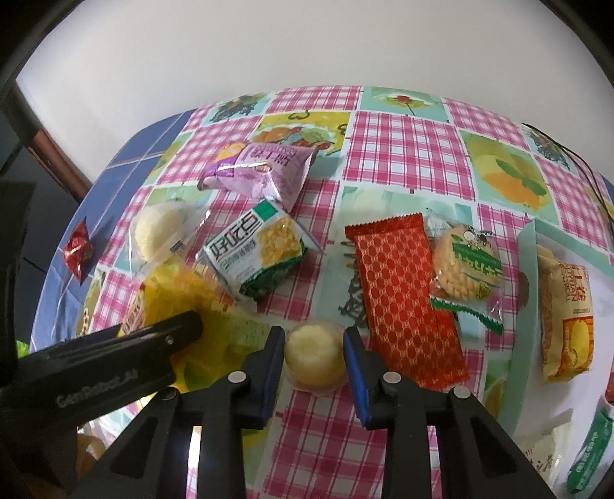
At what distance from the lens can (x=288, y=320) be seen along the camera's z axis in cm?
15.2

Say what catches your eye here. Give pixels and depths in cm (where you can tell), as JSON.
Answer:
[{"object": "round cracker", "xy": [464, 267], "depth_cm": 11.8}, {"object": "white tray", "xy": [530, 308]}, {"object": "red wafer packet", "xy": [403, 299], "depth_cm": 13.5}, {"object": "small round yellow cake", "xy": [315, 359], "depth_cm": 10.3}, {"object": "green-white cracker packet", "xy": [257, 253], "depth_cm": 14.8}, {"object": "purple packet", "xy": [261, 172], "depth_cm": 17.2}]

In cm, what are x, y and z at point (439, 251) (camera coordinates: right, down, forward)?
(8.1, -1.2, 13.3)

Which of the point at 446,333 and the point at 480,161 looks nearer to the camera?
the point at 446,333

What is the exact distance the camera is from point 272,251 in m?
0.146

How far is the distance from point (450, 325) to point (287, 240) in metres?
0.116

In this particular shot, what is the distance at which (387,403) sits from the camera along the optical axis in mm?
66

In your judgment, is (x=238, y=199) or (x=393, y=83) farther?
(x=393, y=83)

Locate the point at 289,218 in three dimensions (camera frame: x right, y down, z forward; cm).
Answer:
(-1.4, -3.4, 15.3)

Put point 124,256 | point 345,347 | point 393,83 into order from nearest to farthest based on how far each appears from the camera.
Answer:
point 345,347 → point 124,256 → point 393,83

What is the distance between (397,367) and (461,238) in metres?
0.089

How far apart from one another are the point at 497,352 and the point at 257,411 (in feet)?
0.497

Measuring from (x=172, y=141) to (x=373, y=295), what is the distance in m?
0.395

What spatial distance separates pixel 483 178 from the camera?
169 millimetres

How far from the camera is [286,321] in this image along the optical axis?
0.499 ft

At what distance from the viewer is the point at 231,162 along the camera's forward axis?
0.176m

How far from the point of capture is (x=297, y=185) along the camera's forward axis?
17.9 centimetres

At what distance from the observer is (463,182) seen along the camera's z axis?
17.1 centimetres
